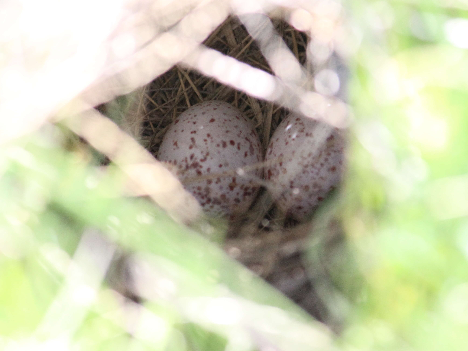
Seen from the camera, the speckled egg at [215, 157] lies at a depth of 9.5 cm.
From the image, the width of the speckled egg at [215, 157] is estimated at 1.3 cm.
